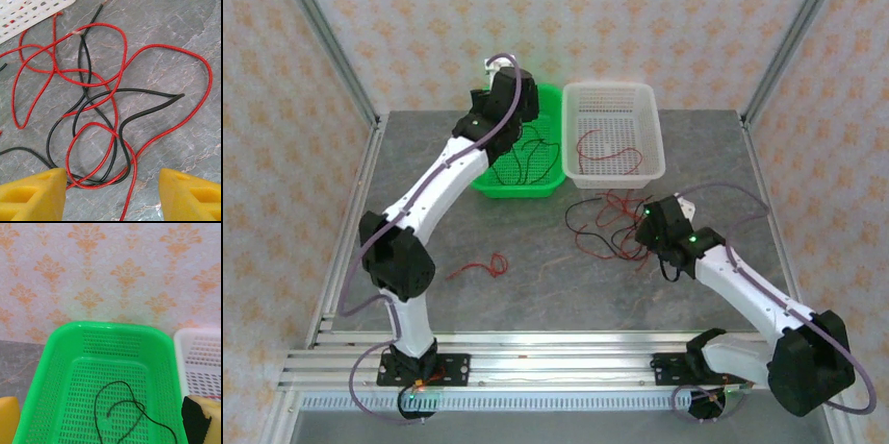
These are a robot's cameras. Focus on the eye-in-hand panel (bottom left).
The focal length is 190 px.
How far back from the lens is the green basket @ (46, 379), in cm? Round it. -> Around 35 cm
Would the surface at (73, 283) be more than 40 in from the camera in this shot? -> No
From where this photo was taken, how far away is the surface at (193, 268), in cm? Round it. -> Around 33 cm
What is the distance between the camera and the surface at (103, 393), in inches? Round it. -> Around 16 in
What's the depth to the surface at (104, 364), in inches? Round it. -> Around 18 in
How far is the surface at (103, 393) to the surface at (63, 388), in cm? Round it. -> Around 9 cm
